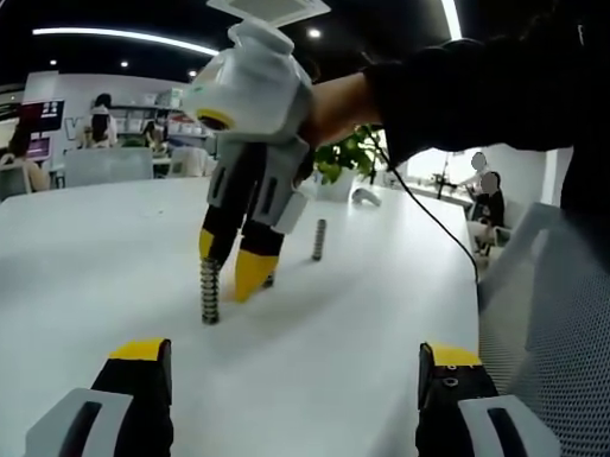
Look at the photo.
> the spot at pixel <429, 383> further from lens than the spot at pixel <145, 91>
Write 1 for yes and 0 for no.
0
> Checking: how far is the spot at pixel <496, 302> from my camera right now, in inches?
10.0 inches.
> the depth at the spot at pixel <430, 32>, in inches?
86.1 inches.
